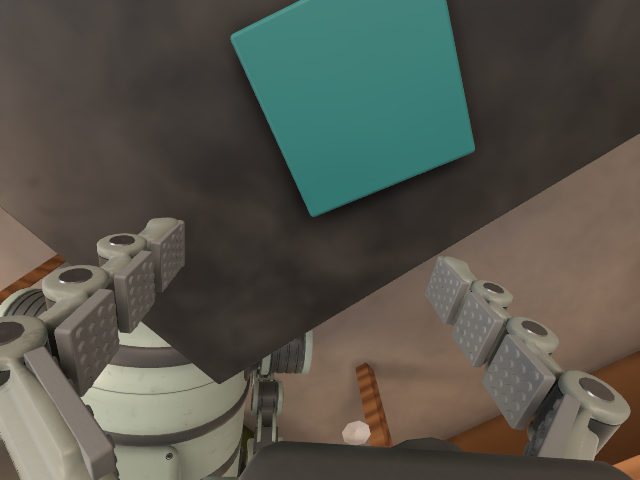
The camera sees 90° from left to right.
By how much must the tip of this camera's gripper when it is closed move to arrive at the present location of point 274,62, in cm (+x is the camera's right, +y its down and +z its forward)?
(-1.6, -8.3, -1.7)

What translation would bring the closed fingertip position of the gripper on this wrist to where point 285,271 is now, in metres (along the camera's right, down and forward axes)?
(-0.017, 0.010, 0.041)

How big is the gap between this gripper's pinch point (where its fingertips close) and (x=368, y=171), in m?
0.050

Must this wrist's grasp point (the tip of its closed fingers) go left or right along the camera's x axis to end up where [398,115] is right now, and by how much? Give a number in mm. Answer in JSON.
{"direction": "right", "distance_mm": 39}

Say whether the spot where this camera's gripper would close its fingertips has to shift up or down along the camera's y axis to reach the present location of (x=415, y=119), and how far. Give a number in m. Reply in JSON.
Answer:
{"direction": "up", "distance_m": 0.064}

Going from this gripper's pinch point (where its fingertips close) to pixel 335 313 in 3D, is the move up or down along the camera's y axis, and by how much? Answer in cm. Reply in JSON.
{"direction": "down", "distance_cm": 3.8}

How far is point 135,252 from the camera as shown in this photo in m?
0.109

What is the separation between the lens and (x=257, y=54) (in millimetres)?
131

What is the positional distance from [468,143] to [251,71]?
0.103 meters

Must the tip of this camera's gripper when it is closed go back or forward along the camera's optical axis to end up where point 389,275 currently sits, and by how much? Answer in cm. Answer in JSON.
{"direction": "forward", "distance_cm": 4.6}

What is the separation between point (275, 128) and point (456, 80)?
0.082 m

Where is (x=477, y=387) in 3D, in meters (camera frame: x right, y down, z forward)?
(0.658, 0.616, 1.329)

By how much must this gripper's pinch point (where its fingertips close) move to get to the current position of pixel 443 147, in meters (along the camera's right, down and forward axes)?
(0.062, -0.053, 0.001)

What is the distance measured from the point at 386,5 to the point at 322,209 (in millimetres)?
88

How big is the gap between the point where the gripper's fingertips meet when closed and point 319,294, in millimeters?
55

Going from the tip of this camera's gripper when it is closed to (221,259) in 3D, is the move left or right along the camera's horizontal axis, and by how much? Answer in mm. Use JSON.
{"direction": "left", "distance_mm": 54}

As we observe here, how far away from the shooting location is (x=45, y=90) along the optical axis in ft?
0.474

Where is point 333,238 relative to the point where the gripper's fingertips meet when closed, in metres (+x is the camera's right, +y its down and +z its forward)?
(0.011, -0.010, 0.033)

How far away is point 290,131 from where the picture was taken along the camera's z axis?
0.144 m

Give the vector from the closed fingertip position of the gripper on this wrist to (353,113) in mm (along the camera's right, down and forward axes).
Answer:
(18, -66, -7)
